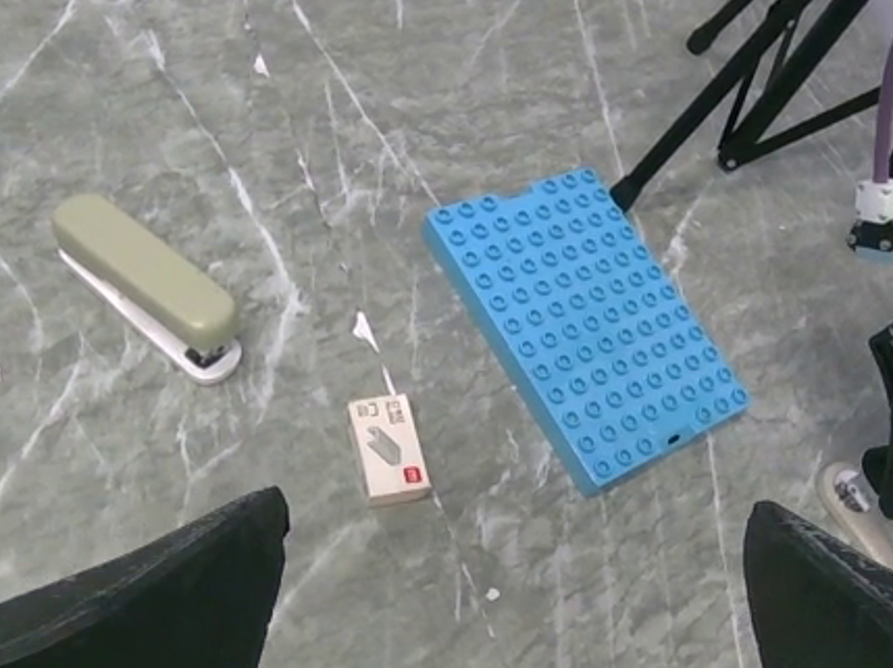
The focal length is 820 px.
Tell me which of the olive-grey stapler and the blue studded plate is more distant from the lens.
The farther one is the blue studded plate.
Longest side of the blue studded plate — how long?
Somewhere around 7.3 inches.
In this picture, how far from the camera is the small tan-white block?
It's about 16.1 inches away.
